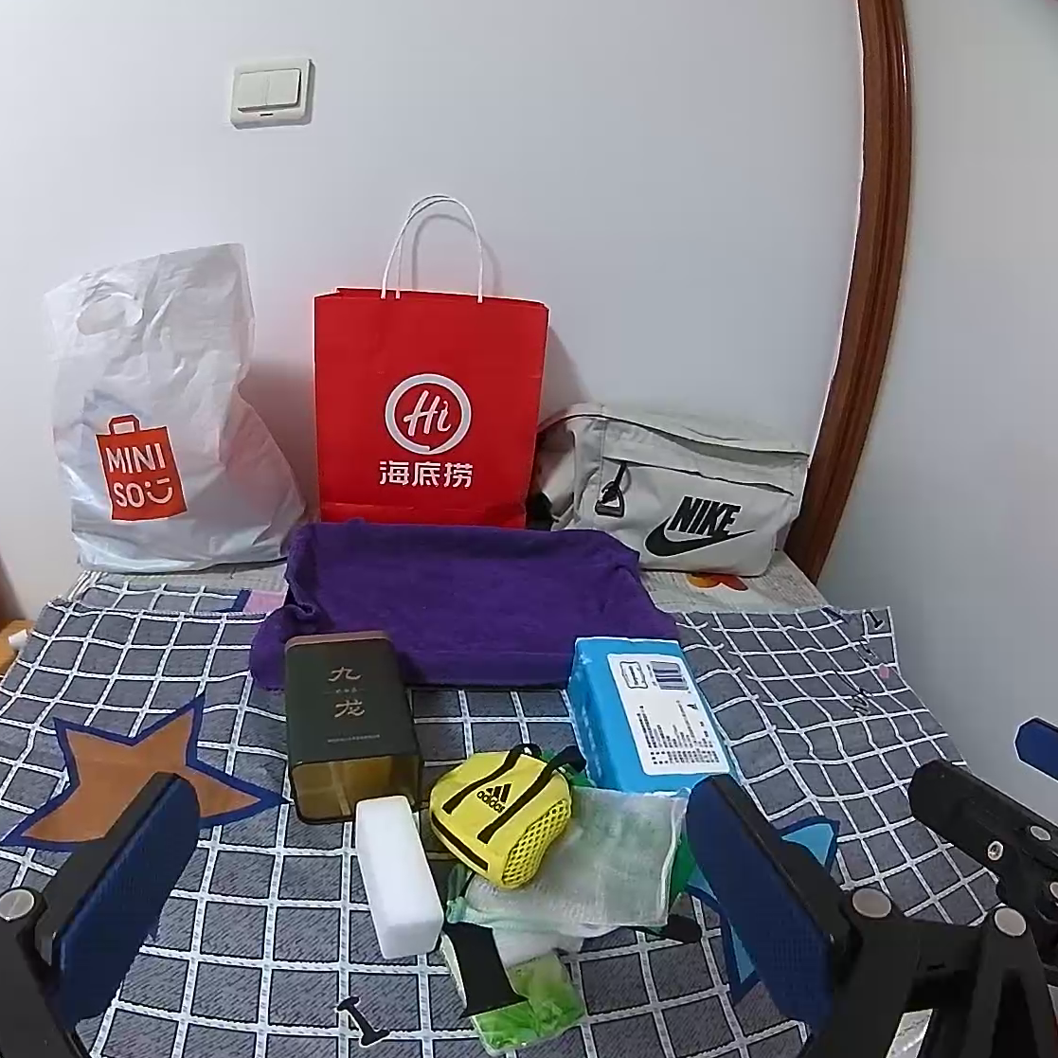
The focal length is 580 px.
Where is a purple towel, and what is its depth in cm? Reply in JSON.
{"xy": [477, 606], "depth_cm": 55.4}
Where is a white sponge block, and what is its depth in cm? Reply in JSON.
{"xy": [393, 863], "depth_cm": 27.7}
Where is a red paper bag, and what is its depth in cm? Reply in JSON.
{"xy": [430, 384], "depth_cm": 53.6}
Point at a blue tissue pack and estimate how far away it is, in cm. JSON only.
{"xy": [645, 730], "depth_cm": 35.9}
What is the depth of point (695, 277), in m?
0.590
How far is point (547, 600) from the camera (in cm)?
57.3
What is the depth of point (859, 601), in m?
0.704
